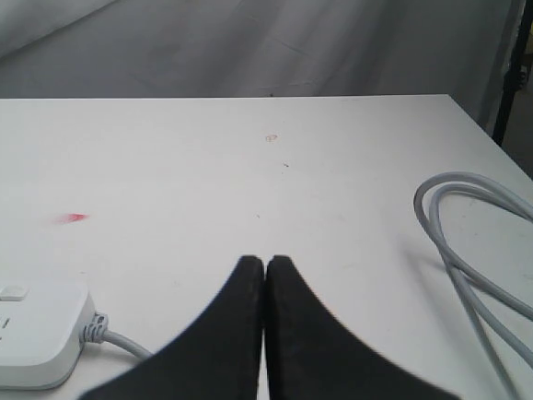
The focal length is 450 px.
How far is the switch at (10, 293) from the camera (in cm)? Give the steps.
Physical size: about 1.8 cm
Opposite edges: (0, 293), (27, 293)
Apparent size = 27 - 0 = 27 px
Distance = focal length * physical size / apparent size = 450 * 1.8 / 27 = 30.0 cm
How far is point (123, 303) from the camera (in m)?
0.346
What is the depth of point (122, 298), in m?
0.350
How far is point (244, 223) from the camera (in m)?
0.427
